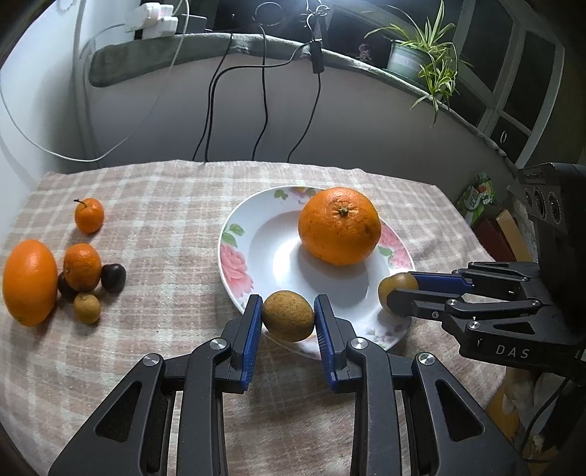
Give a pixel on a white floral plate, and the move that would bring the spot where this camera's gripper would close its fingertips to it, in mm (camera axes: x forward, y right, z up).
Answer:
(256, 256), offset (55, -26, 23)

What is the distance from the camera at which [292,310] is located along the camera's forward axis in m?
0.10

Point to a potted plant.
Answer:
[421, 55]

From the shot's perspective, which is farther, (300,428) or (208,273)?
(208,273)

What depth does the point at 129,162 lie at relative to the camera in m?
0.38

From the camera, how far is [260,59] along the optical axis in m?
0.29

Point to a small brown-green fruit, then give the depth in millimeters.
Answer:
[288,316], 104 millimeters

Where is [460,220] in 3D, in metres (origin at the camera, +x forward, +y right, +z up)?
(0.356, 0.346, 0.045)

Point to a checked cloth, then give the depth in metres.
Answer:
(165, 227), 0.201 metres

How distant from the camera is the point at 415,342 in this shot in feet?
0.56

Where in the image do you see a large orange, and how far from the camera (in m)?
(339,225), 0.172 m

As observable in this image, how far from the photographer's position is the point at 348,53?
2.596 ft

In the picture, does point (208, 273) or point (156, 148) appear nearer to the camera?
point (208, 273)

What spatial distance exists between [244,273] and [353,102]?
16.48 inches

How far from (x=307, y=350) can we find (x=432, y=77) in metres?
0.49

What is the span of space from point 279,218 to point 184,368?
0.17 metres

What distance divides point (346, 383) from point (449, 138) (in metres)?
0.69

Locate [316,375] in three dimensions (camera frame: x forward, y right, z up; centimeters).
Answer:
(13.9, 2.0, -9.4)

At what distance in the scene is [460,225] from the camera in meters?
0.34

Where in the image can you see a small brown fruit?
(87, 308)

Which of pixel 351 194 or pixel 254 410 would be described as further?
pixel 351 194

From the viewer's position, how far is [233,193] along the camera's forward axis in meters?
0.26

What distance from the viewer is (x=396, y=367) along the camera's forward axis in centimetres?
6.6
